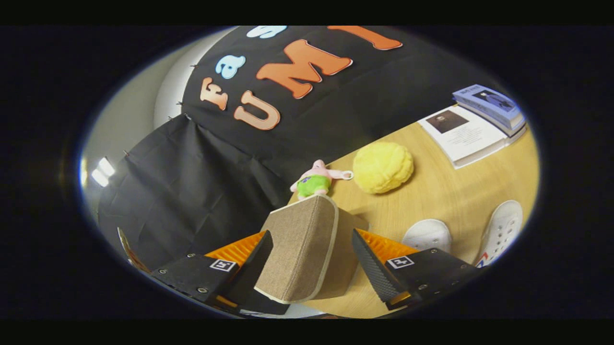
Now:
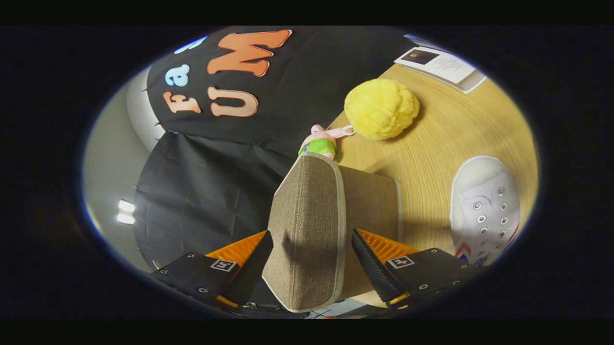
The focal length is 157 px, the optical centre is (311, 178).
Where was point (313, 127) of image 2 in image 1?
[316, 162]
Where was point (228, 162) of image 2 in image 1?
[222, 164]
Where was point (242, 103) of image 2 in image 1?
[265, 117]
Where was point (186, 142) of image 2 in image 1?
[194, 131]
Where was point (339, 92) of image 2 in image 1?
[350, 137]
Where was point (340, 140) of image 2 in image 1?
[336, 180]
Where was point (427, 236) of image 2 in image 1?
hidden
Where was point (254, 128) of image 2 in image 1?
[262, 142]
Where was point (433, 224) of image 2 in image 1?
hidden
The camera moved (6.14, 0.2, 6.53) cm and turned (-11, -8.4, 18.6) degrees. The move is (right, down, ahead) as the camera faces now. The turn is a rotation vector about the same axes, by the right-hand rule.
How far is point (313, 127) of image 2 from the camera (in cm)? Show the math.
Match in image 1: (316, 162)
Lens distortion: too large to triangulate
Depth ≈ 60.1 cm
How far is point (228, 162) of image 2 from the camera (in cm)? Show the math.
Match in image 1: (222, 164)
Lens distortion: too large to triangulate
Depth ≈ 94.2 cm
